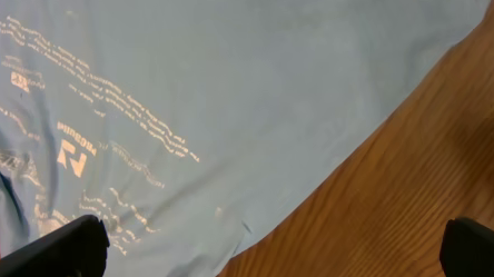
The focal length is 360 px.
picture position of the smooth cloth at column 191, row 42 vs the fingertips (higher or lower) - higher
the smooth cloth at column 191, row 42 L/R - left
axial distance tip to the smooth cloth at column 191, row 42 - 213 millimeters
